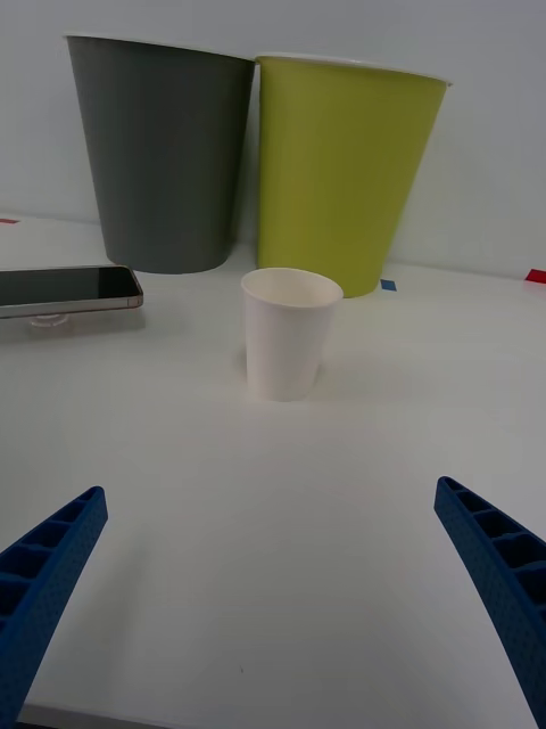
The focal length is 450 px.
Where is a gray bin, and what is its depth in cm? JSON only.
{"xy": [165, 161], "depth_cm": 46.0}
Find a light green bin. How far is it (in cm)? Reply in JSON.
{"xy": [341, 172], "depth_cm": 44.1}
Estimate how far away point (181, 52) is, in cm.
40.3
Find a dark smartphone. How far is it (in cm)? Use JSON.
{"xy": [63, 291], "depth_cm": 37.2}
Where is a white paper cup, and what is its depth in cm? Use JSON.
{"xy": [289, 329], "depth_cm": 29.3}
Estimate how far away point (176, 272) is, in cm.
53.9
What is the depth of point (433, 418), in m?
0.34
